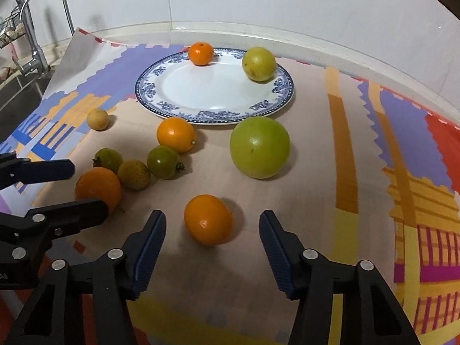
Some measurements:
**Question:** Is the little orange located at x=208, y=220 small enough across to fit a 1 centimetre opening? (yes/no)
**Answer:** no

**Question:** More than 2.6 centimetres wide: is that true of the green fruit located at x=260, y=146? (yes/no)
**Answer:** yes

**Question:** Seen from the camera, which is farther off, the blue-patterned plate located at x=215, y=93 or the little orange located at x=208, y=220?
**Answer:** the blue-patterned plate

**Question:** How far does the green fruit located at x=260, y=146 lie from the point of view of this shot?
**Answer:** 14.3 centimetres

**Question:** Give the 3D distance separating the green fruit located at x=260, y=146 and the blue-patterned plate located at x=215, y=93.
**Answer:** 13.7 centimetres

